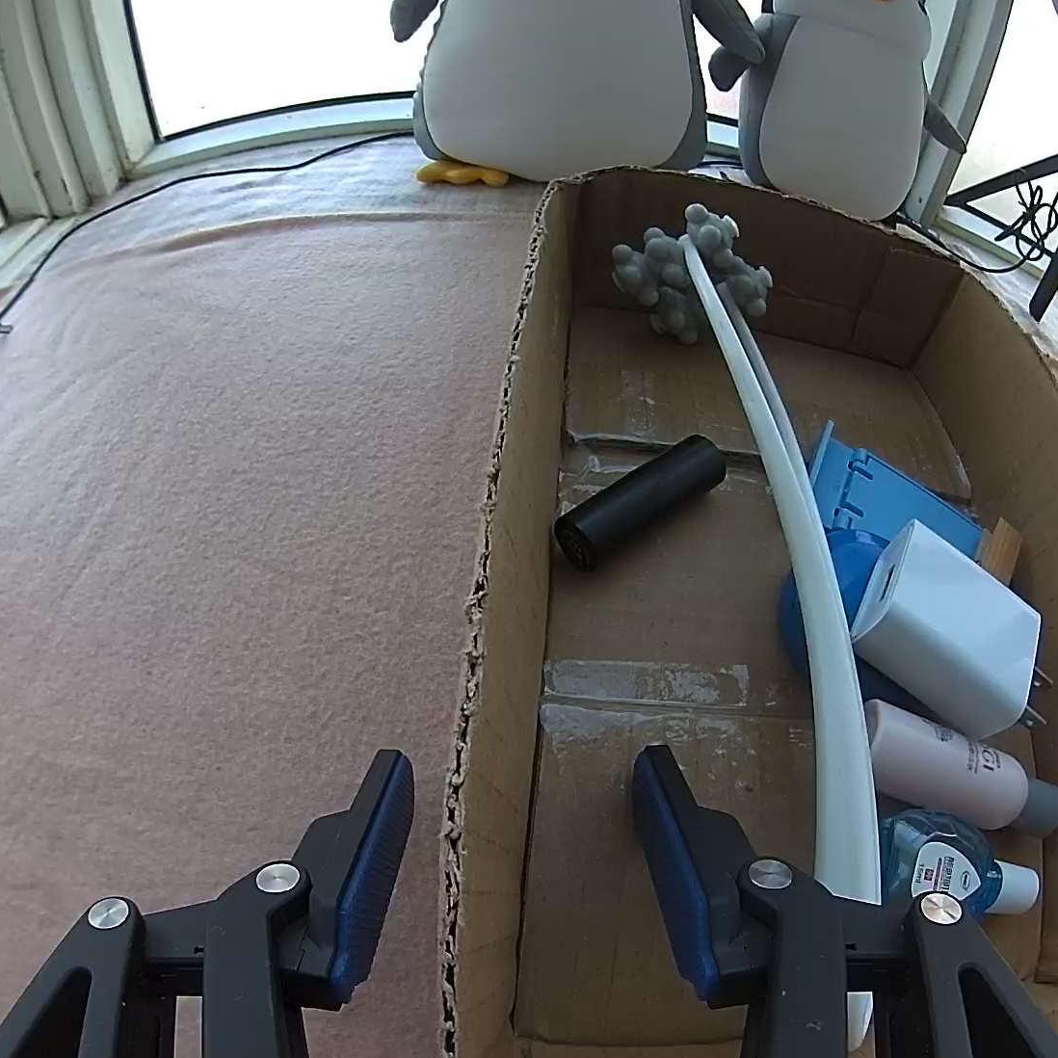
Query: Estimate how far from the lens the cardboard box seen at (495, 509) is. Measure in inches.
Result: Depth: 3.6 inches.
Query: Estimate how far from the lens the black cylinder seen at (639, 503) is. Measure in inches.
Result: Depth: 5.8 inches.
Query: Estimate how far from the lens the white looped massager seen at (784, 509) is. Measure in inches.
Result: Depth: 4.8 inches.
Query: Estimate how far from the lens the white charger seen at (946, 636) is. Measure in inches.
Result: Depth: 4.2 inches.
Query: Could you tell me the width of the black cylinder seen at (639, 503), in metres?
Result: That'd be about 0.015 metres.
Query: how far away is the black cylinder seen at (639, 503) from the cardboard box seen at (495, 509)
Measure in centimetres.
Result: That's roughly 6.7 centimetres.
